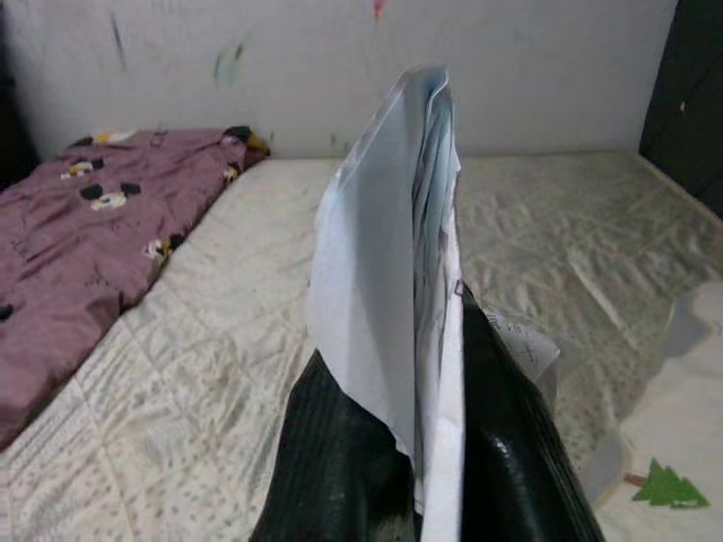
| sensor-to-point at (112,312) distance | 758mm |
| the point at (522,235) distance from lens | 891mm |
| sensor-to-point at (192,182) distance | 1159mm |
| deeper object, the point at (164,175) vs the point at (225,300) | the point at (164,175) |
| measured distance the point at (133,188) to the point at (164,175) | 84mm |
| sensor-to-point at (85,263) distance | 873mm |
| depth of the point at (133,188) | 1144mm |
